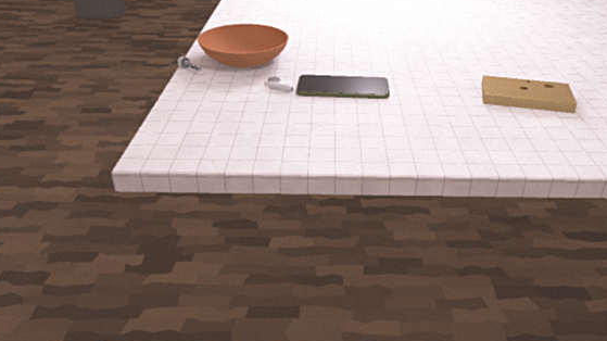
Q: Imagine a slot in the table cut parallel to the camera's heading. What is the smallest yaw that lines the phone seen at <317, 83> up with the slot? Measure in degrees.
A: 85
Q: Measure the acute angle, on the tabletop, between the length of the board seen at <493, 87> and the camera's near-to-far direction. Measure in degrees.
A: 75
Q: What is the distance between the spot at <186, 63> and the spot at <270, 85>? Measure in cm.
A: 16.1
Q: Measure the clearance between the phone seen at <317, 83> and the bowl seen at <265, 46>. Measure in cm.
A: 5.9
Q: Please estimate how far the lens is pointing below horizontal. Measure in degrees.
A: 33
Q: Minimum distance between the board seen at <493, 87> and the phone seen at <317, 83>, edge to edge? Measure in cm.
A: 13.9
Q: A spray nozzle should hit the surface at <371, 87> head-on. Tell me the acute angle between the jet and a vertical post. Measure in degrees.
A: 0
